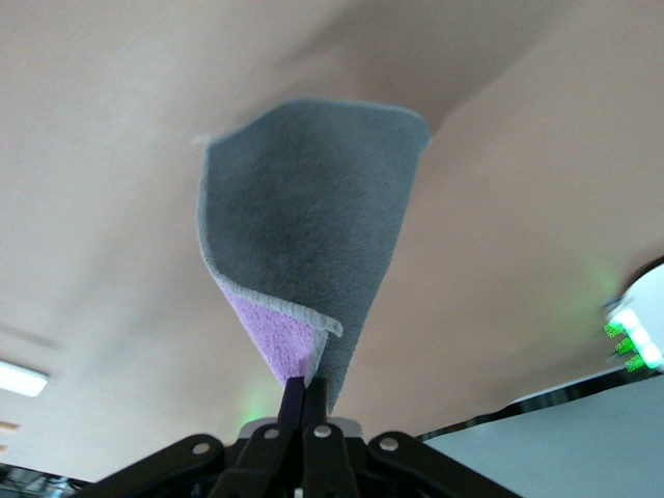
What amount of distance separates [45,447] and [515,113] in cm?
140.6

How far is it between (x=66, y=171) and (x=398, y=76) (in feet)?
1.199

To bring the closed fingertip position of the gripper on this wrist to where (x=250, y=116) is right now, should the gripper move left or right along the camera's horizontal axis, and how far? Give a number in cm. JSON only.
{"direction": "left", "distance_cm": 6.8}

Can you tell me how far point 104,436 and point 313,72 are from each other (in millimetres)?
1091

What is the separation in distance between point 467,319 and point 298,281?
0.470m

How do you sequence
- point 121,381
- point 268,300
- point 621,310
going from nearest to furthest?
point 268,300 < point 621,310 < point 121,381

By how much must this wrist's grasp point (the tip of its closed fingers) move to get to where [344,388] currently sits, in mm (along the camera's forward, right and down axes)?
(610, 31, 206)

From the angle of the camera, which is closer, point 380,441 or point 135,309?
point 380,441

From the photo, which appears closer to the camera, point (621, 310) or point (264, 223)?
point (264, 223)

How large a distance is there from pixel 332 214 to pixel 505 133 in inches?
10.00

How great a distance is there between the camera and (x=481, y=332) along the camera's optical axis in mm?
615

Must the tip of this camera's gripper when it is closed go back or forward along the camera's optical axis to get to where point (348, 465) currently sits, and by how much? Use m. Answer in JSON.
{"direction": "back", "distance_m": 0.067}

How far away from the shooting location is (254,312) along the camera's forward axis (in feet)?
0.565

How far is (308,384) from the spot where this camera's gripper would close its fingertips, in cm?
1.6

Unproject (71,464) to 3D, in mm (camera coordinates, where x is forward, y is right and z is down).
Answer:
(1220, -808, 655)

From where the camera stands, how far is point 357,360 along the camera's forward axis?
2.279 feet

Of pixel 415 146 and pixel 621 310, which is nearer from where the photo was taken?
pixel 415 146

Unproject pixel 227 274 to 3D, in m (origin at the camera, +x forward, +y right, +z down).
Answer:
(0.182, -0.048, 0.011)

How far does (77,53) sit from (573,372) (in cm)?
82.7

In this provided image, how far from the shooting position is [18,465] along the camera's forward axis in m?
1.251

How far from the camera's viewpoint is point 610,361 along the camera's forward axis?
0.666m

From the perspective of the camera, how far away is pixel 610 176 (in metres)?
0.407

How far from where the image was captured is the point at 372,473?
4.20 inches

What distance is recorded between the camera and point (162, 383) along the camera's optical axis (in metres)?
0.784

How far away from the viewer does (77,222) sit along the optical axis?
49.0cm

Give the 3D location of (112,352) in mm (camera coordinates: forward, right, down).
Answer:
(709, -395, 181)

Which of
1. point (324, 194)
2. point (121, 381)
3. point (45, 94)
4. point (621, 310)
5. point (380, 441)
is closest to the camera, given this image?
point (380, 441)
